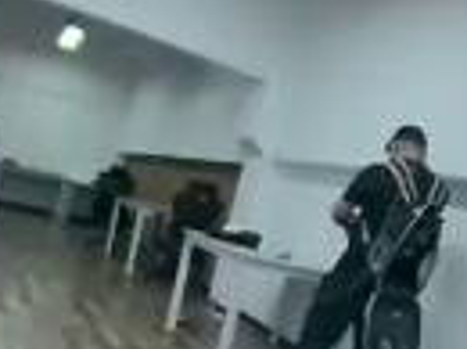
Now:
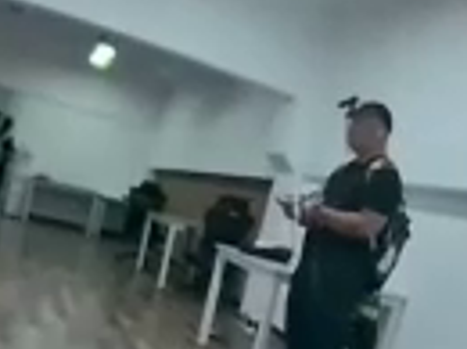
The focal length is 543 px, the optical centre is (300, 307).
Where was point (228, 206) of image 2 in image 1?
[197, 191]
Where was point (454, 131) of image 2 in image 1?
[429, 115]
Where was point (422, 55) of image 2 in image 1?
[396, 39]
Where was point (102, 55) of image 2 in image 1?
[70, 37]
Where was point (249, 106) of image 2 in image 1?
[219, 89]
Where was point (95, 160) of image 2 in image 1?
[62, 144]
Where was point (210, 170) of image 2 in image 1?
[179, 155]
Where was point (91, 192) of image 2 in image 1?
[59, 177]
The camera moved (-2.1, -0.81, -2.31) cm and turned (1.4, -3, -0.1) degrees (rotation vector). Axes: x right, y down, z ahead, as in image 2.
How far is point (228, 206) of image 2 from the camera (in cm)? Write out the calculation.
Match in image 1: (197, 191)
Lens distortion: small
Corrected for the turn = (197, 191) rotated by (-1.4, 3, 0.1) degrees = (227, 206)
Disparity in x = 227 - 228 = -1 px, too small to triangulate
Estimated depth ≈ 493.3 cm
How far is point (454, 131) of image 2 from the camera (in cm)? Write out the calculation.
Match in image 1: (429, 115)
Lens distortion: too large to triangulate
Estimated depth ≈ 315.9 cm
